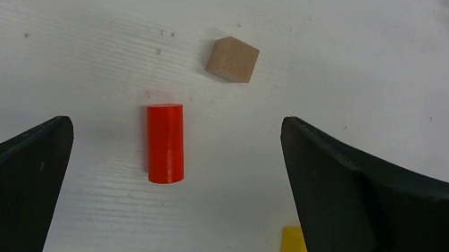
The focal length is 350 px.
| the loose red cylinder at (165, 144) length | 5.2 centimeters |
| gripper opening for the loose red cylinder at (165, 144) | 2.4 centimeters |
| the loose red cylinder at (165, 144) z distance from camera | 22.5 centimeters |
